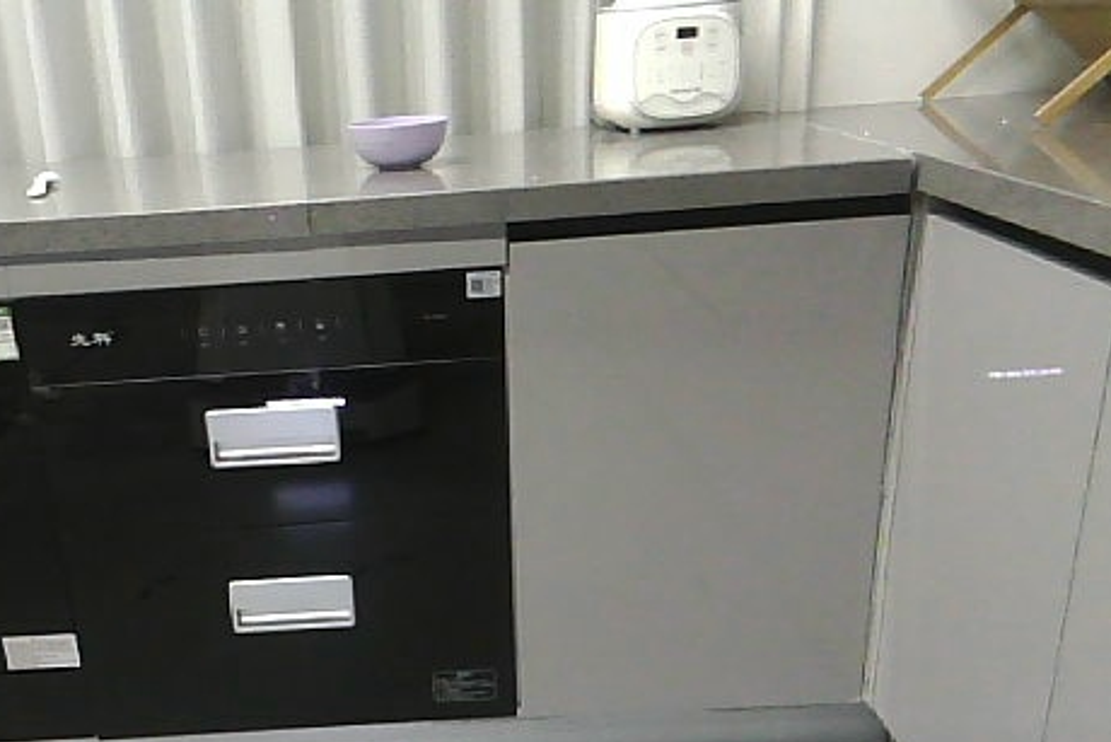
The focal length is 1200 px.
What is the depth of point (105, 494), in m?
1.522
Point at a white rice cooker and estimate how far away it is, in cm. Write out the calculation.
Position in the image: (665, 54)
Edge pixels: (595, 65), (740, 65)
Apparent span = 740 - 595 = 145 px
Actual span ≈ 20.6 cm
Depth = focal length × actual span / apparent span = 1200 × 20.6 / 145 = 170.5 cm
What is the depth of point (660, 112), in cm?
171.5
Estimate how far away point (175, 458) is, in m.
1.502
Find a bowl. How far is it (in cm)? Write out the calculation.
Position in the image: (390, 143)
Edge pixels: (351, 141), (443, 141)
Apparent span = 443 - 351 = 92 px
Actual span ≈ 11.7 cm
Depth = focal length × actual span / apparent span = 1200 × 11.7 / 92 = 152.6 cm
